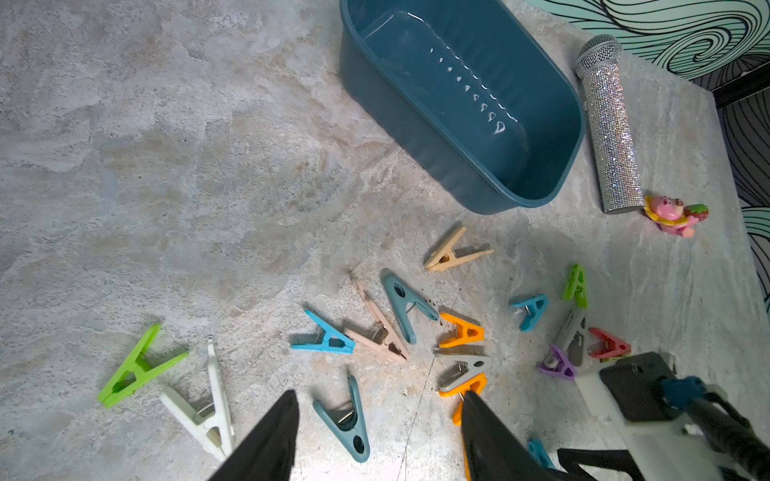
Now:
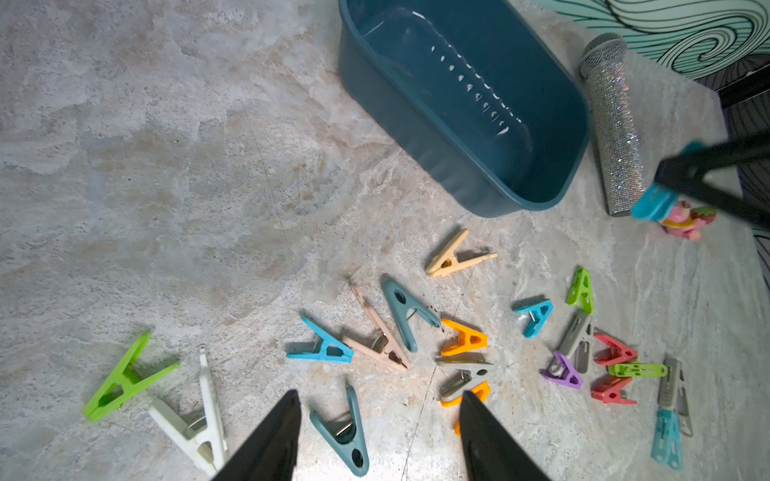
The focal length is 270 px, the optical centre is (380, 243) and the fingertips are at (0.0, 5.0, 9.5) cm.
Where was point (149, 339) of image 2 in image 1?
[159, 329]
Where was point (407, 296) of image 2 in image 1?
[406, 290]
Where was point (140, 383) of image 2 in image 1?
[151, 371]
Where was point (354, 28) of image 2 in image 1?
[355, 31]
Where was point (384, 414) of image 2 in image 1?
[384, 403]
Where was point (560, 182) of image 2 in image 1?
[555, 180]
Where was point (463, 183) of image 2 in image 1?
[461, 181]
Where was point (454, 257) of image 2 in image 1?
[451, 252]
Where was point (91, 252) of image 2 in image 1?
[104, 247]
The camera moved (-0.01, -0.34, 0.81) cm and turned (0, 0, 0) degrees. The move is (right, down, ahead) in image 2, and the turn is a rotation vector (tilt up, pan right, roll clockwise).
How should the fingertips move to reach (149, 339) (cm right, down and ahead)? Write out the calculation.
Same point in image 1: (159, 329)
Lens distortion: small
Without the rotation = (159, 329) rotated by (0, 0, 0) degrees = (159, 329)
Disparity in x = 159 − 149 = 10 px
Pixels from centre = 159 − 380 = -221 px
Depth = (focal length × move right − pixels from centre × move ahead) ÷ disparity = (270 × (-0.01) − (-221) × 0.81) ÷ 10 = (-2.7 − (-179.01)) ÷ 10 = 176.31 ÷ 10 = 17.6 cm
Right of the camera ≈ -15.1 cm
Down from the camera ≈ 5.8 cm
Offset = (right, down, depth) − fingertips = (-15.1, 5.8, 17.6) − (0.0, 5.0, 9.5) = (-15.1, 0.8, 8.1) cm
Between the fingers? no
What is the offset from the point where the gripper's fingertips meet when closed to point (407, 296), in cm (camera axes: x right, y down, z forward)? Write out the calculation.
Same point in image 1: (406, 290)
Lens distortion: small
Without the rotation = (406, 290) rotated by (0, 0, 0) degrees = (406, 290)
Disparity in y = 290 − 296 = -6 px, too small to triangulate
Depth by eye ≈ 22.5 cm
Right of the camera ≈ 2.3 cm
Down from the camera ≈ 4.1 cm
Offset = (right, down, depth) − fingertips = (2.3, 4.1, 22.5) − (0.0, 5.0, 9.5) = (2.3, -0.9, 13.0) cm
Between the fingers? no
